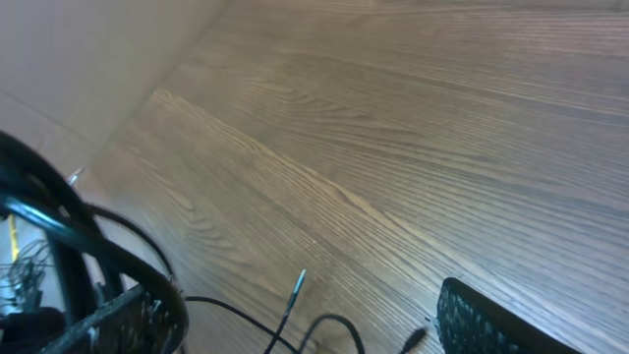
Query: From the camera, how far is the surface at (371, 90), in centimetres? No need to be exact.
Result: About 52 cm
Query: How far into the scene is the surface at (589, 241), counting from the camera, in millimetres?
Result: About 300 mm
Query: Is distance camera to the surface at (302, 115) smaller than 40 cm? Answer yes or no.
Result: No
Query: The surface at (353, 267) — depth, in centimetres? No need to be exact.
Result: About 39 cm
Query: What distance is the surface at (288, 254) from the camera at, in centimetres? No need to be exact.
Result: About 44 cm
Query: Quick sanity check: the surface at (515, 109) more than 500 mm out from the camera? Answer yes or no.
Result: No
